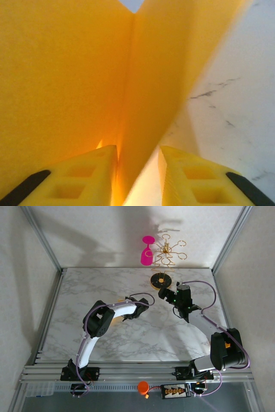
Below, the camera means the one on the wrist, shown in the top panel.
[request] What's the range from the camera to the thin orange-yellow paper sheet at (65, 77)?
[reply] The thin orange-yellow paper sheet at (65, 77) sits about 7.9 centimetres away.
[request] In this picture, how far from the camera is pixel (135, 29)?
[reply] It's 10.9 centimetres away.
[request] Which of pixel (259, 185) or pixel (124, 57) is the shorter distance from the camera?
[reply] Pixel (259, 185) is in front.
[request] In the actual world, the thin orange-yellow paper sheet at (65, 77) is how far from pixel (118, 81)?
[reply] Looks like 3.8 centimetres.
